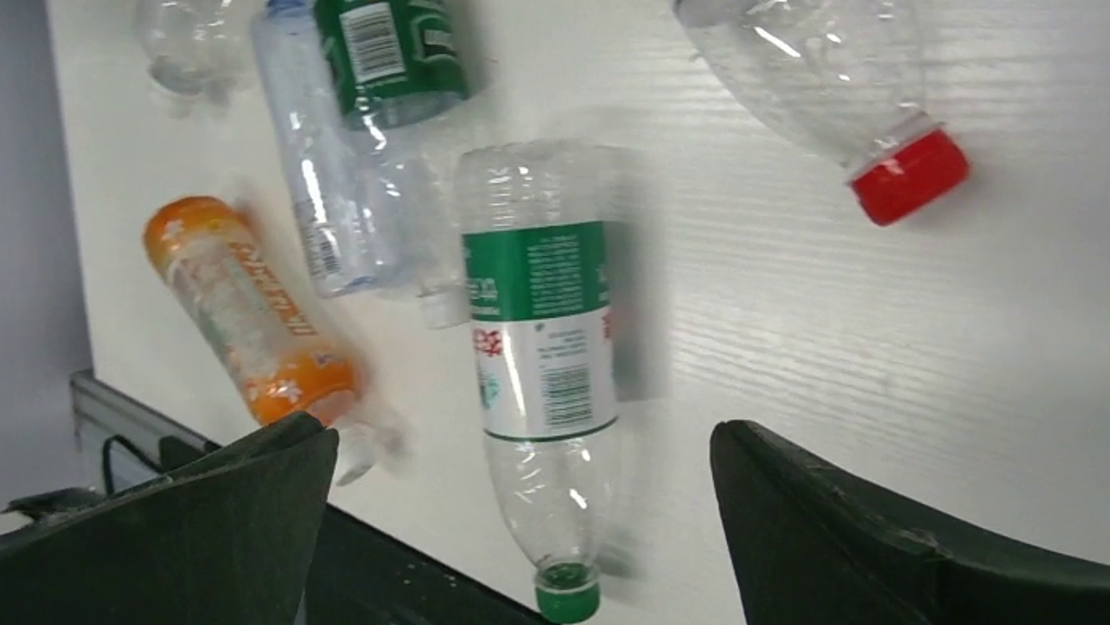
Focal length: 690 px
**Which of the orange bottle at (285, 360) or the red cap at (926, 167) leaves more empty space between itself and the bottom of the image?
1) the orange bottle 2) the red cap**
2)

**In top-left-origin pixel coordinates, would checking whether the y of the red cap at (926, 167) is below the y of the orange bottle at (285, 360) numerically return true?
1) yes 2) no**
1)

**In the camera image, which way should you move to go from the orange bottle at (285, 360) toward the red cap at (926, 167), left or right?
1) right 2) left**
1)

**If I push the red cap at (926, 167) from its right side, will it move toward the centre or away from the centre of the photo?
1) toward the centre 2) away from the centre**
1)

**With focus locked on the orange bottle at (285, 360), does the red cap at (926, 167) sit behind the focus or in front of the focus?
1) in front of the focus 2) behind the focus**
1)

**Stretching a string straight from the camera to each, which of the orange bottle at (285, 360) or the red cap at (926, 167) needs less string?
1) the orange bottle 2) the red cap**
2)

